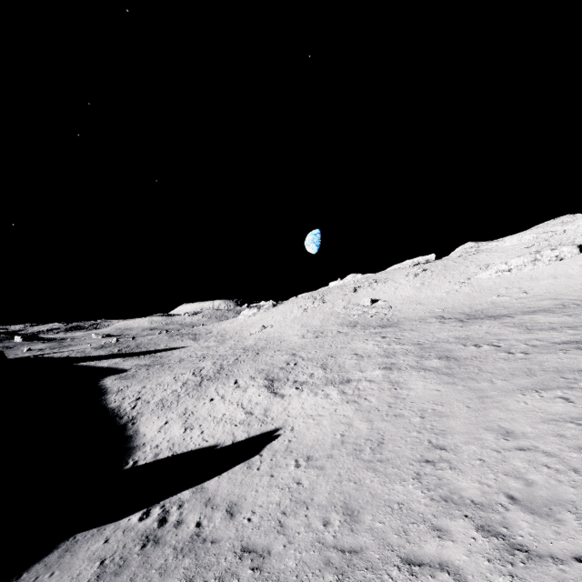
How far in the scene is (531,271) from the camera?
41.4 m

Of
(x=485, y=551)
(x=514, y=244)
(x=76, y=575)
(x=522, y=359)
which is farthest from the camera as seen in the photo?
(x=514, y=244)

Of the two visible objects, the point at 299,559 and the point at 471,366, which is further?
the point at 471,366

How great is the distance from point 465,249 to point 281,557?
68.9 meters

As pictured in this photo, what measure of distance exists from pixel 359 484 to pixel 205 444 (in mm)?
11038

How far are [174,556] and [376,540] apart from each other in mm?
5671

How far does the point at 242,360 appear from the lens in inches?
1414

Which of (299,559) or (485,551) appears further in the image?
(299,559)

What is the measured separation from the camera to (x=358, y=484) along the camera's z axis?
30.5 feet

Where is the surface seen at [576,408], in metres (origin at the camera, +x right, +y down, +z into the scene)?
(9.87, 4.08, 10.07)

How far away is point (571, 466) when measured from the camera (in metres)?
7.30

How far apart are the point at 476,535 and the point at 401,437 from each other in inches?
225

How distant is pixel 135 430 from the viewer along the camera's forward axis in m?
21.2

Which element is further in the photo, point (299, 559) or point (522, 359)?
point (522, 359)

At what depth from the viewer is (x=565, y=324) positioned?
21781mm

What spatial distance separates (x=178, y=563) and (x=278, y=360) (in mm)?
24375

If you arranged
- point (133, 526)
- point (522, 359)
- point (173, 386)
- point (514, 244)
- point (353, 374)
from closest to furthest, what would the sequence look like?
point (133, 526)
point (522, 359)
point (353, 374)
point (173, 386)
point (514, 244)

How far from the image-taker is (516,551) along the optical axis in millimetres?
5469

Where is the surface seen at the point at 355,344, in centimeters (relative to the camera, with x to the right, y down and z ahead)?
(693, 575, 3147)

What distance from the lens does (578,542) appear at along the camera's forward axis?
208 inches

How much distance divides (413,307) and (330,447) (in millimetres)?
36326

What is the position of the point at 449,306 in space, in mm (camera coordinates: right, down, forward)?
(22153, 2222, 40625)

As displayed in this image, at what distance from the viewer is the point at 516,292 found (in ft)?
123
